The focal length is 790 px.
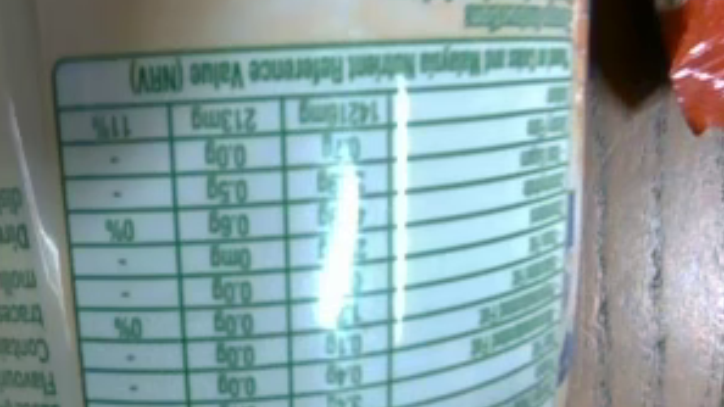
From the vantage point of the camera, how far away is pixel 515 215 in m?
0.066

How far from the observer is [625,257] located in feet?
0.405

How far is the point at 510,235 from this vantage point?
0.066m

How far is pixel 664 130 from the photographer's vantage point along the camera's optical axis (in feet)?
0.398

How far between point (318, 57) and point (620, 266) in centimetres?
8.2

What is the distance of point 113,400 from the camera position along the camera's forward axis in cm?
5.5

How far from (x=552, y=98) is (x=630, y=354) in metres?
0.070

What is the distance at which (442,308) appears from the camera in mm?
62

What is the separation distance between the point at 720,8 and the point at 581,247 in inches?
1.41

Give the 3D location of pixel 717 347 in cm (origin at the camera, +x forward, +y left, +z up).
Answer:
(12.8, -5.3, -2.2)

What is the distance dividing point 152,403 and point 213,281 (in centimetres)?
1.0

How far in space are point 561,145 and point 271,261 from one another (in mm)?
28

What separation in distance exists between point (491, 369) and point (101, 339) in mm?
31

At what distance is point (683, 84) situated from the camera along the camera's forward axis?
109 mm

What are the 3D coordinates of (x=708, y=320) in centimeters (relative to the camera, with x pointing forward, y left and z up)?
(12.7, -5.1, -1.8)

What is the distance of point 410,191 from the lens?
0.059 meters

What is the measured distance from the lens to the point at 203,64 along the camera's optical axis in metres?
0.053

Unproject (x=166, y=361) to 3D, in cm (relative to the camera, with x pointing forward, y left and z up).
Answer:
(5.5, 1.4, -1.1)
